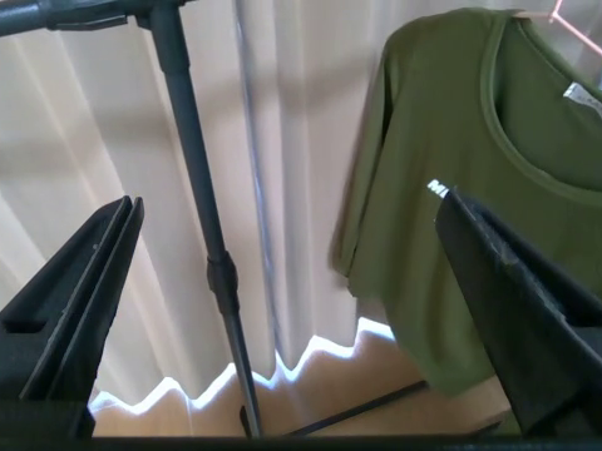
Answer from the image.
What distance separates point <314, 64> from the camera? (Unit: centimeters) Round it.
The camera is 53 cm from point <314, 64>.
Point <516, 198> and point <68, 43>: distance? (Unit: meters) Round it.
They're about 0.50 m apart.
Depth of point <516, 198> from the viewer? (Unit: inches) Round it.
Looks like 17 in.
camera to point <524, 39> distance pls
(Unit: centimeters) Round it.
Roughly 36 cm.
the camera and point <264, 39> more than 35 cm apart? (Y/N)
Y
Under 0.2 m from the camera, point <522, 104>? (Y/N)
N
